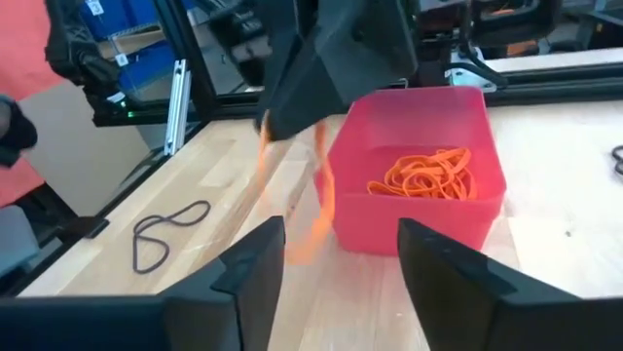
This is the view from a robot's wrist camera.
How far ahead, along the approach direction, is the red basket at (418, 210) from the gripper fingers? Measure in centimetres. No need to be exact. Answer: Along the tool axis, the red basket at (418, 210) sits beyond the tool tip by 9 centimeters.
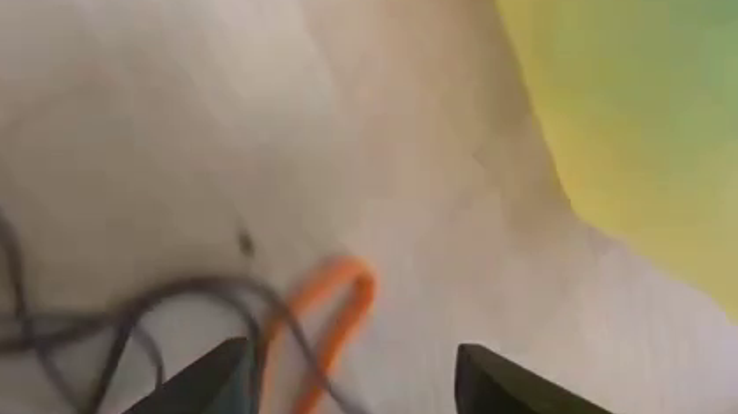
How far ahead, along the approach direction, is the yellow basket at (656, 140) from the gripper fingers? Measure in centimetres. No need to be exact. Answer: Along the tool axis, the yellow basket at (656, 140) sits beyond the tool tip by 1 centimeter.
